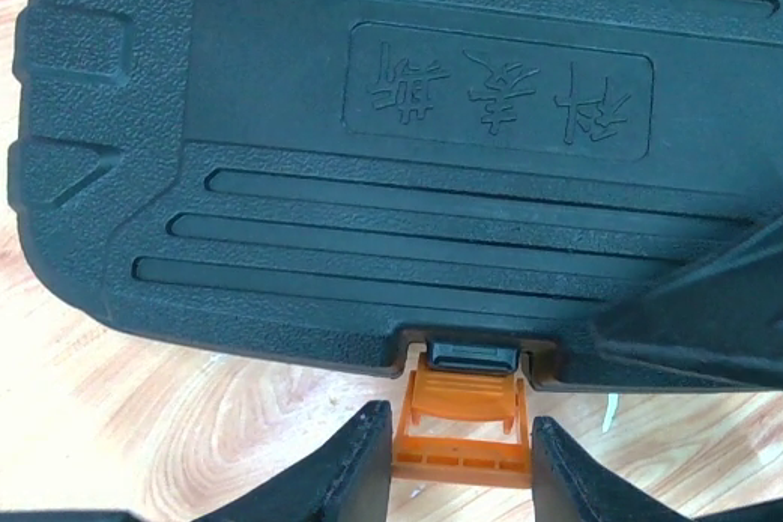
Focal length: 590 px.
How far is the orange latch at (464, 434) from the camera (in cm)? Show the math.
True size ~ 3.0 cm
Edge pixels: (460, 483), (469, 374)
Size in the image = sqrt((469 - 460)**2 + (483 - 374)**2) = 109 px
Distance = focal length * true size / size in the image = 590 * 3.0 / 109 = 16.2 cm
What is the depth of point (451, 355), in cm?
15.4
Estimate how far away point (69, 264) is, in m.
0.144
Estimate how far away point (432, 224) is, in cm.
14.9
